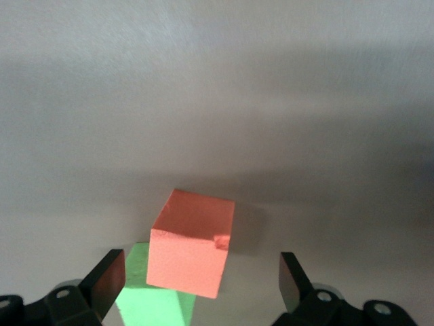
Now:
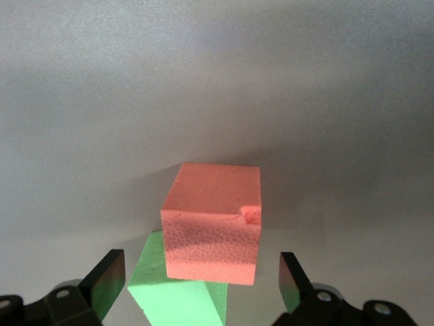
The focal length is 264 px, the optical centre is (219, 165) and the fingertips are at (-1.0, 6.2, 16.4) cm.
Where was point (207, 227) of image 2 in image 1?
[185, 247]
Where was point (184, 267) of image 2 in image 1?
[161, 276]
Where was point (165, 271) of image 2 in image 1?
[145, 278]
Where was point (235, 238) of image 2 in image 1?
[206, 258]
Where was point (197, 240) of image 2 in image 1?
[176, 256]
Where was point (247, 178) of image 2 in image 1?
[223, 211]
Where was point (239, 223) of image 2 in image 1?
[210, 247]
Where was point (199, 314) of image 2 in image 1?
[167, 319]
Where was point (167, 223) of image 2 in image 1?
[154, 239]
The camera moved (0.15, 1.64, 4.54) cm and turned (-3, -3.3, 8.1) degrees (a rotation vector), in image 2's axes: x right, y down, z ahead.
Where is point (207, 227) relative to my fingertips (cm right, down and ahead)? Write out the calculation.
Same point in image 1: (185, 247)
Lens distortion: small
Without the rotation = (185, 247) rotated by (3, 3.3, -8.1) degrees = (211, 235)
Disparity in y = 235 − 227 = 8 px, too small to triangulate
Depth ≈ 15.7 cm
Right of the camera = (x − centre x) × depth ÷ focal length = (207 − 219) × 15.7 ÷ 264 = -0.7 cm
Down from the camera = (y − centre y) × depth ÷ focal length = (227 − 165) × 15.7 ÷ 264 = 3.7 cm
From the fingertips = (right, down, depth) − fingertips = (-0.7, 3.7, 15.7) − (-1.0, 6.2, 16.4) = (0.3, -2.5, -0.7) cm
Would closing now pinch that exact spot? no
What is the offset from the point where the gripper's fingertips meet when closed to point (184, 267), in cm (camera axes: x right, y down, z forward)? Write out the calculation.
Same point in image 1: (161, 276)
Lens distortion: small
Without the rotation = (161, 276) rotated by (3, 3.3, -8.1) degrees = (192, 265)
Disparity in x = 192 − 184 = 8 px, too small to triangulate
Depth ≈ 17.4 cm
Right of the camera = (x − centre x) × depth ÷ focal length = (184 − 219) × 17.4 ÷ 264 = -2.3 cm
Down from the camera = (y − centre y) × depth ÷ focal length = (267 − 165) × 17.4 ÷ 264 = 6.7 cm
From the fingertips = (right, down, depth) − fingertips = (-2.3, 6.7, 17.4) − (-1.0, 6.2, 16.4) = (-1.3, 0.5, 1.0) cm
Would closing now pinch that exact spot? maybe
